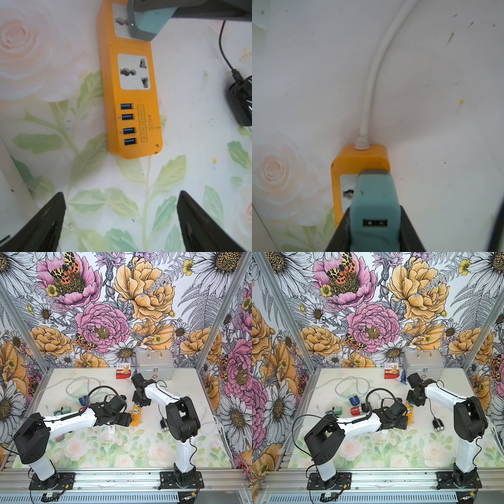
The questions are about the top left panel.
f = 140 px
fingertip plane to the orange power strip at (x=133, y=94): 3 in
